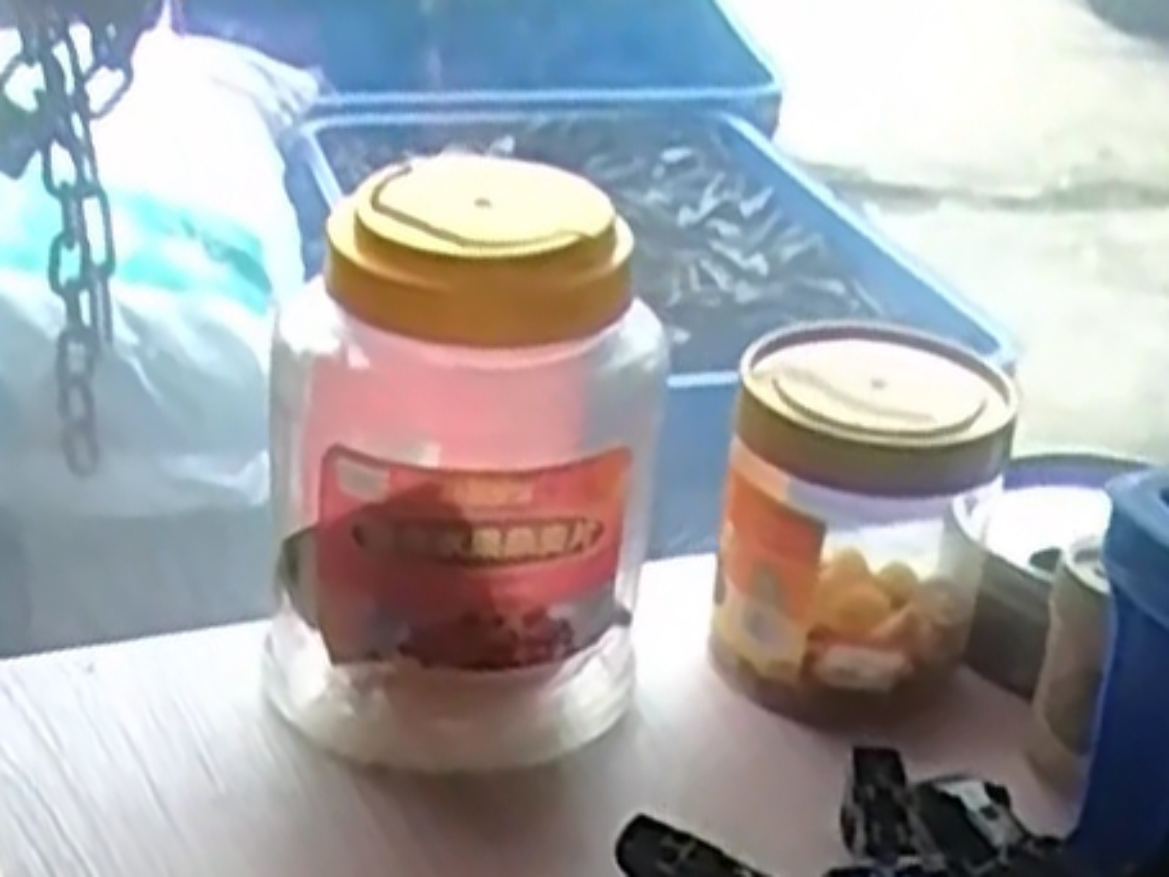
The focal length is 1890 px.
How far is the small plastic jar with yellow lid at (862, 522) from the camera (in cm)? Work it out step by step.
Edges: (862, 320), (862, 725)
Real span ≈ 13.3 cm
Span in pixels = 725 - 320 = 405 px
Distance from the camera = focal length · real span / span in pixels = 1890 · 13.3 / 405 = 62.1 cm
